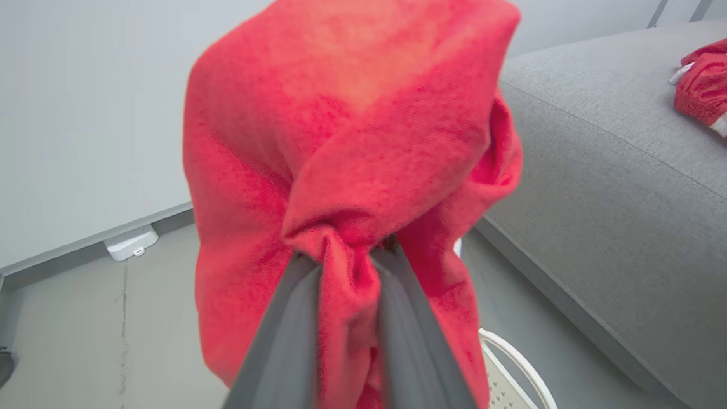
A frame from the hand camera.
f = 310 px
1. In this picture, how far from the camera is the garment at <357, 97> (millimeters)?
About 77 mm
2. checking depth order, pixel <495, 319> or pixel <505, 383> nearer the camera?
Pixel <505, 383>
3. How far back from the lens is pixel <66, 383> (millimeters)?
About 469 mm
4. quick check: pixel <668, 387> or pixel <79, 194> closer to cam?
Pixel <668, 387>
